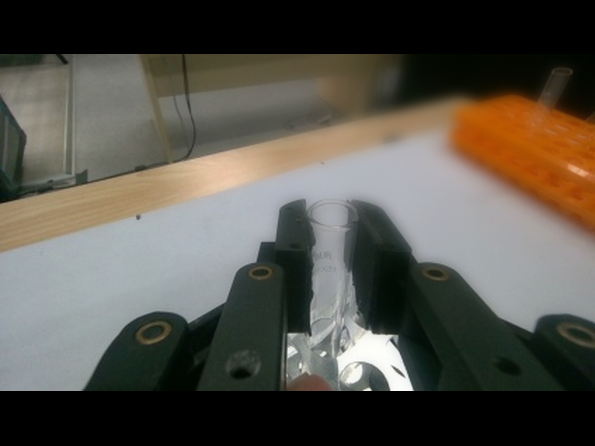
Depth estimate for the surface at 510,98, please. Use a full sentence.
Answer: The estimated depth of the surface at 510,98 from the camera is 15.7 in.
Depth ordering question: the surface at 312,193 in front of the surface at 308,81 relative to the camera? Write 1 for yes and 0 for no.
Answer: 1
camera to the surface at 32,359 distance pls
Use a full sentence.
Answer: The distance from the camera to the surface at 32,359 is 7.0 in.
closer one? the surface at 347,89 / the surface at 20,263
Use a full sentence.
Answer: Between the surface at 20,263 and the surface at 347,89, the nearer to the camera turns out to be the surface at 20,263.
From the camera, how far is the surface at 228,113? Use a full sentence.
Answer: Measured from the camera, the surface at 228,113 is 77.1 in away.
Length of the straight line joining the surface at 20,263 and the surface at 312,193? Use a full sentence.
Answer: The Euclidean distance from the surface at 20,263 to the surface at 312,193 measures 9.7 in.
